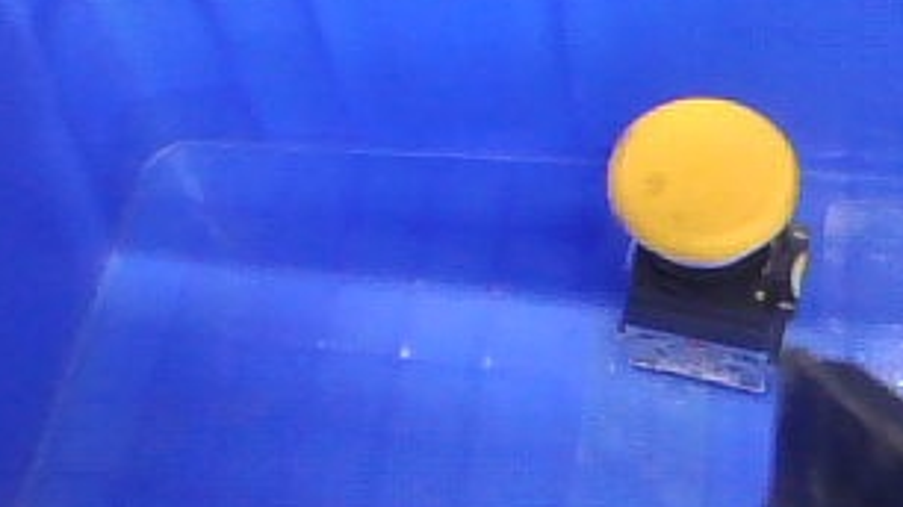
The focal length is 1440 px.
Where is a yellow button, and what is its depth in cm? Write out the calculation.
Location: (703, 172)
Endpoints: (609, 182), (798, 182)
Size in pixels = 798 - 609 = 189 px
Physical size ~ 3.7 cm
Distance = focal length * physical size / size in pixels = 1440 * 3.7 / 189 = 28.2 cm
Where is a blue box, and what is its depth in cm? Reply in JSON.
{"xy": [157, 69], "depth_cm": 39.4}
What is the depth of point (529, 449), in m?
0.34
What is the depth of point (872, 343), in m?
0.34
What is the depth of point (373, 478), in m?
0.34
